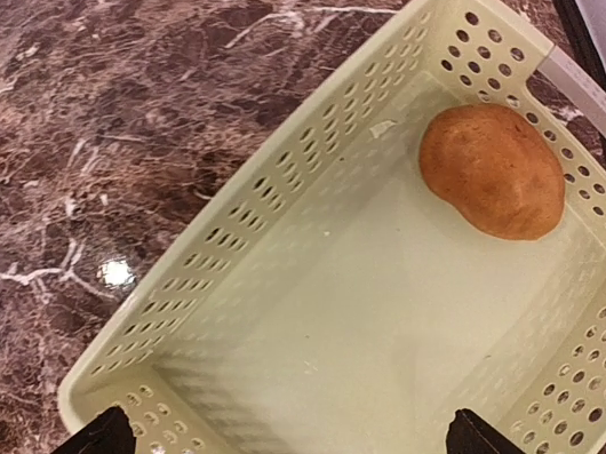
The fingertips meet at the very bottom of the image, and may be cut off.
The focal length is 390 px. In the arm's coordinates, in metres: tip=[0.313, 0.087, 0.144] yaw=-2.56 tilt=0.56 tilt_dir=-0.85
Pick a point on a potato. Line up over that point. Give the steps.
Potato: pixel (492, 170)
Spot straight below the gripper: (311, 349)
Gap right in the image ~ 0.093 m
Gap up in the image ~ 0.092 m
Image right, in the arm's axes = (cos(yaw), sin(yaw)) = (cos(-2.56), sin(-2.56)) = (-0.836, -0.549)
Image up, in the arm's axes = (-sin(yaw), cos(yaw)) = (0.549, -0.836)
Move = gap right * image right + gap up * image up = 0.093 * (-0.836, -0.549) + 0.092 * (0.549, -0.836) = (-0.027, -0.128) m
Target = tip + move = (0.313, 0.087) + (-0.027, -0.128) = (0.286, -0.041) m
Distance to move = sqrt((-0.027)**2 + (-0.128)**2) = 0.131 m
Already lined up (within 0.02 m)? 0.131 >= 0.02, so no
